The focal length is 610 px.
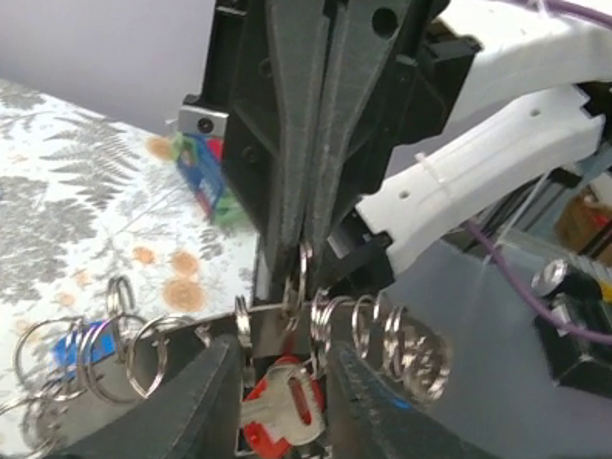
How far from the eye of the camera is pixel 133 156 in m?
0.664

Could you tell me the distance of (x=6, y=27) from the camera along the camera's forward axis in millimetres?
666

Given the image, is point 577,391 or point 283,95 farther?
point 577,391

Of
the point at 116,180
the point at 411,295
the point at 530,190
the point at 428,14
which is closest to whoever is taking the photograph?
the point at 428,14

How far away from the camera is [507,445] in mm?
587

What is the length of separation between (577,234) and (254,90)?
258.7 centimetres

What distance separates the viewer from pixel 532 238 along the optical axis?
3.017 feet

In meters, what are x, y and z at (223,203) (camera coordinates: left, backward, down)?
(0.085, -0.626, -0.026)

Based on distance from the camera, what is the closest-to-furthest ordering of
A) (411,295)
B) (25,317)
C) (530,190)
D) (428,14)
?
(428,14)
(25,317)
(411,295)
(530,190)

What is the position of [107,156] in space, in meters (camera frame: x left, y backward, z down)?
(0.211, -0.646, -0.077)

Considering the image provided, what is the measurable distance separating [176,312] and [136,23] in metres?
0.332

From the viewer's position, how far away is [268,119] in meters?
0.196

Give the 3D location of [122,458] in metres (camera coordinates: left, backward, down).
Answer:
(0.023, -0.073, 0.029)

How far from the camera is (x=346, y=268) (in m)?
0.465

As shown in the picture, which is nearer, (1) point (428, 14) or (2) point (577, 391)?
(1) point (428, 14)

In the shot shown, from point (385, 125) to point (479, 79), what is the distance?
0.552ft

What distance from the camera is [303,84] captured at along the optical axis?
170mm

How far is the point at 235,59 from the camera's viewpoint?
0.213 m

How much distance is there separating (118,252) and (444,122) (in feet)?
1.114

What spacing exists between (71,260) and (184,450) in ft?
1.597

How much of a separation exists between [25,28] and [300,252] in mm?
637

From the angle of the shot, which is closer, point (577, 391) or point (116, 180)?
point (116, 180)

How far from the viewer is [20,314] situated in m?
0.465
